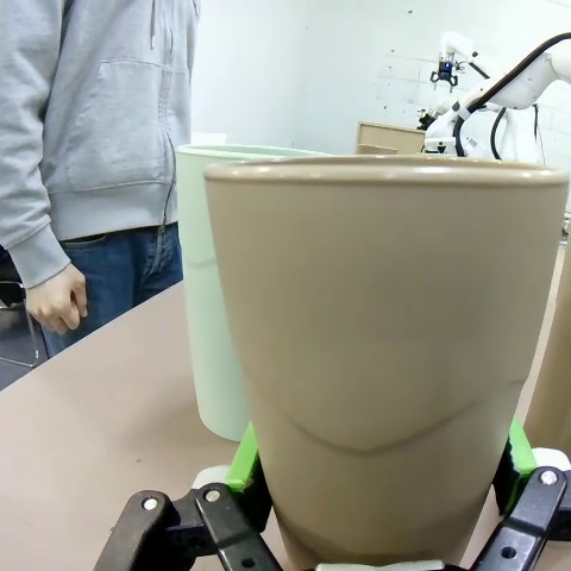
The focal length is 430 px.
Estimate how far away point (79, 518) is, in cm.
15.9
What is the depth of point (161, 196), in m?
0.656
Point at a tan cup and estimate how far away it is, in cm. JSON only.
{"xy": [386, 357], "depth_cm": 6.8}
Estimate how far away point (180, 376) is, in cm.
28.9
